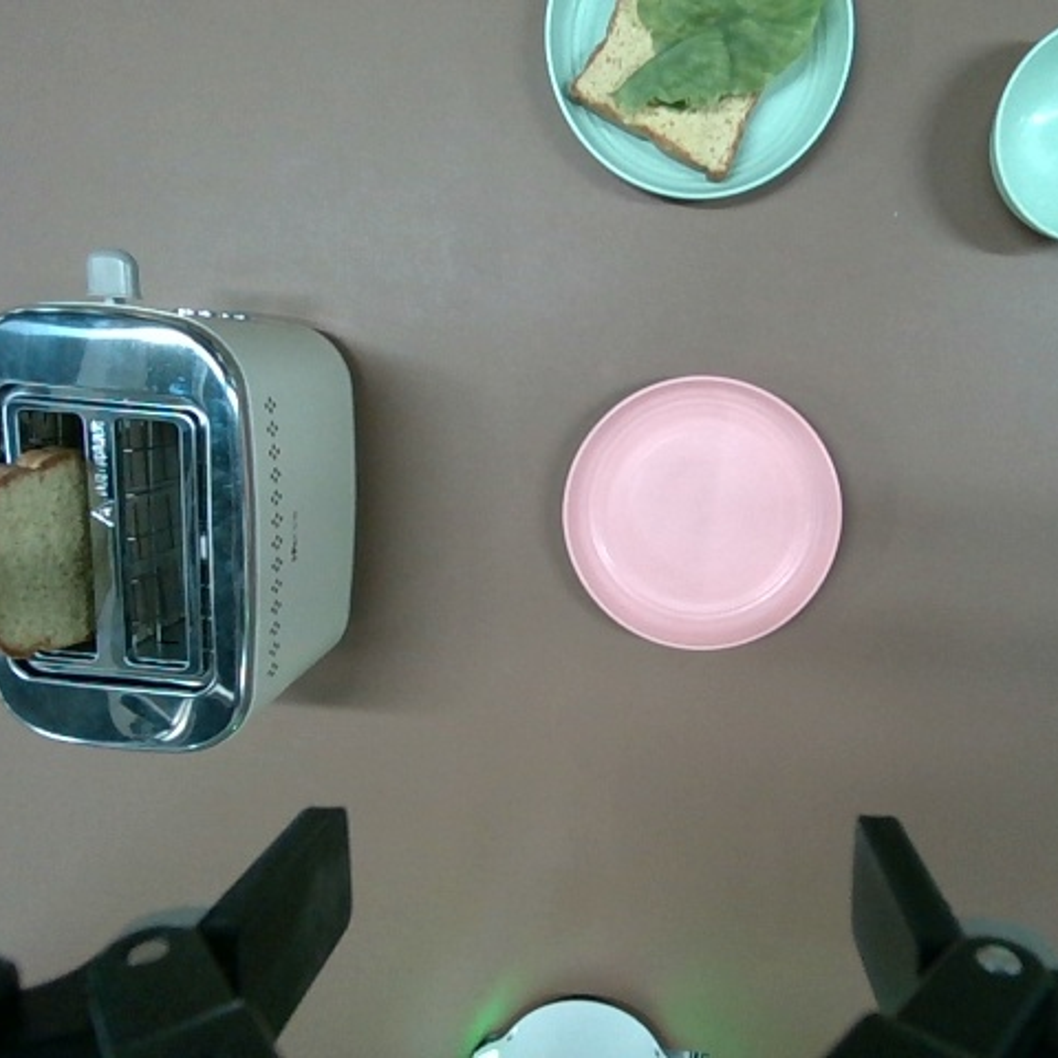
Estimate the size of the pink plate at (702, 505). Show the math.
True size ≈ 19.8 cm
Edges: (606, 610), (799, 417)
Size in pixels = √((799 − 606)² + (610 − 417)²) = 273 px
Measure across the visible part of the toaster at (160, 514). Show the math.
True size ≈ 25.1 cm
Edges: (160, 309), (160, 750)
Size in pixels = 750 − 309 = 441 px
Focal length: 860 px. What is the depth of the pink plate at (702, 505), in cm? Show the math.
Distance = focal length × true size ÷ size in pixels = 860 × 19.8 ÷ 273 = 62.4 cm
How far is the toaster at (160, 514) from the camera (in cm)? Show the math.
Distance = focal length × true size ÷ size in pixels = 860 × 25.1 ÷ 441 = 48.9 cm
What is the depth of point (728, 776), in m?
0.673
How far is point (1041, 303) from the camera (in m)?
0.597
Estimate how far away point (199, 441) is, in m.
0.452
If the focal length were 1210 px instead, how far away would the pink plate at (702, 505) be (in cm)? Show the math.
Distance = focal length × true size ÷ size in pixels = 1210 × 19.8 ÷ 273 = 87.8 cm
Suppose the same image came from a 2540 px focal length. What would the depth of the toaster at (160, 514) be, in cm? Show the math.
Distance = focal length × true size ÷ size in pixels = 2540 × 25.1 ÷ 441 = 144.6 cm
